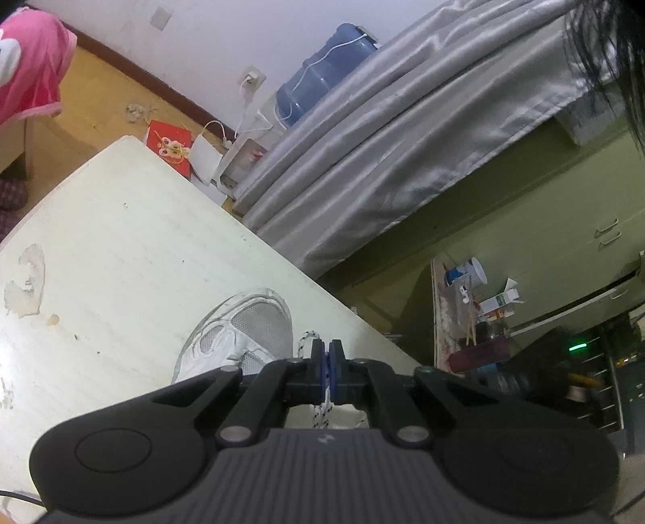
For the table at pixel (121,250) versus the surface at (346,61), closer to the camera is the table at pixel (121,250).
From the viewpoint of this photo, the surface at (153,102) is one thousand five millimetres away.
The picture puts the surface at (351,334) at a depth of four hundred eleven millimetres.
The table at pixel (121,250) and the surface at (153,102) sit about one thousand two hundred three millimetres from each other.
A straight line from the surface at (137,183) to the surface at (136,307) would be one hundred thirty-three millimetres long.
